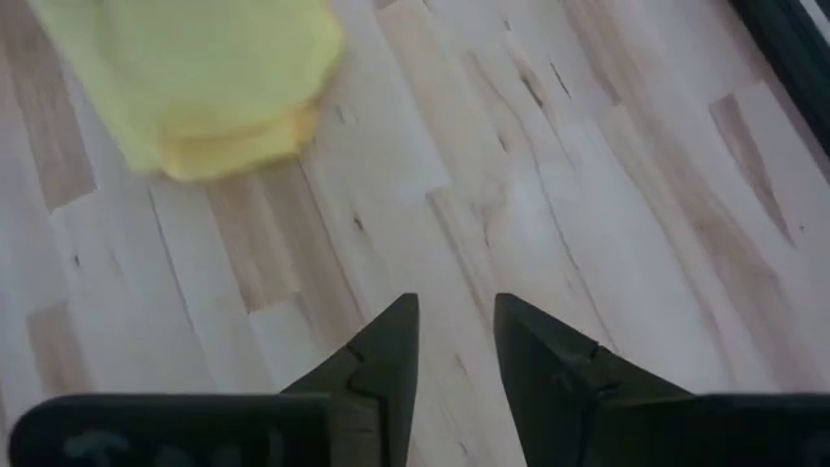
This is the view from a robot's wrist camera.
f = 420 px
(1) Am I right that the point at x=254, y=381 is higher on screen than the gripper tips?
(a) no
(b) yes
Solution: (a) no
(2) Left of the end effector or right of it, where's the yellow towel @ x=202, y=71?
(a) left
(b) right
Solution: (a) left
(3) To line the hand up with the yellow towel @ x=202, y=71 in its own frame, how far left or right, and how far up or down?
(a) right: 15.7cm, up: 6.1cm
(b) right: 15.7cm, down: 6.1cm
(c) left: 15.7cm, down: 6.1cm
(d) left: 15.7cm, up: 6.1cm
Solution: (d) left: 15.7cm, up: 6.1cm
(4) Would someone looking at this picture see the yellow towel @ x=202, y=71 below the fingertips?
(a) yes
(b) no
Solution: (b) no
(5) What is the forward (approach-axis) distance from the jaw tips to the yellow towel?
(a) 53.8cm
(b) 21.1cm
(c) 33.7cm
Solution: (b) 21.1cm
